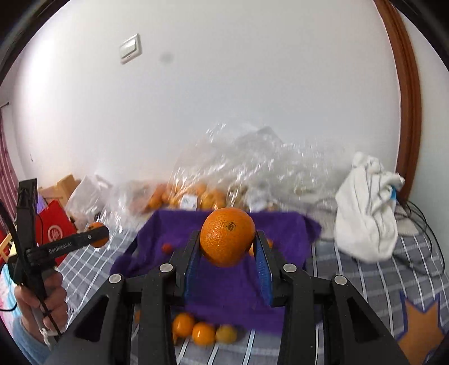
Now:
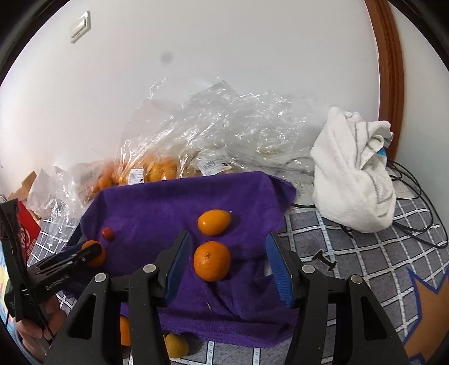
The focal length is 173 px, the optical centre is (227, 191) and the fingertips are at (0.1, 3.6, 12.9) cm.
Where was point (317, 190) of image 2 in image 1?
[337, 228]
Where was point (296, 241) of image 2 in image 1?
[318, 267]
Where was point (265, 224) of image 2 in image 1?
[298, 252]
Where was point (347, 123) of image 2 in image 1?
[365, 175]
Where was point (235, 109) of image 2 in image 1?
[279, 155]
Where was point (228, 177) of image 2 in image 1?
[270, 213]
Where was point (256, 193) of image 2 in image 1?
[292, 228]
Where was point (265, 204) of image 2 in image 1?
[298, 238]
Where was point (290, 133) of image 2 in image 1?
[320, 178]
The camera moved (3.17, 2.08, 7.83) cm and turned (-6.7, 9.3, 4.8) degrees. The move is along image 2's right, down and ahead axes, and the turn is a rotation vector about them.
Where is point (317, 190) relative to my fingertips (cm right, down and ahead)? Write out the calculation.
In image 1: (337, 228)
Lens distortion: too large to triangulate
Depth by eye: about 20.7 cm
Right of the camera: about 11.9 cm
Down from the camera: about -0.1 cm
Offset = (right, down, depth) - fingertips = (11.9, -0.1, 20.7) - (0.1, 3.6, 12.9) = (11.8, -3.7, 7.8) cm
Between the fingers? no
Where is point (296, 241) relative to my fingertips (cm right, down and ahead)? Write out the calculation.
In image 1: (318, 267)
Lens distortion: too large to triangulate
Depth by eye: about 19.0 cm
Right of the camera: about 8.2 cm
Down from the camera: about 5.9 cm
Offset = (right, down, depth) - fingertips = (8.2, 5.9, 19.0) - (0.1, 3.6, 12.9) = (8.1, 2.3, 6.1) cm
Between the fingers? no
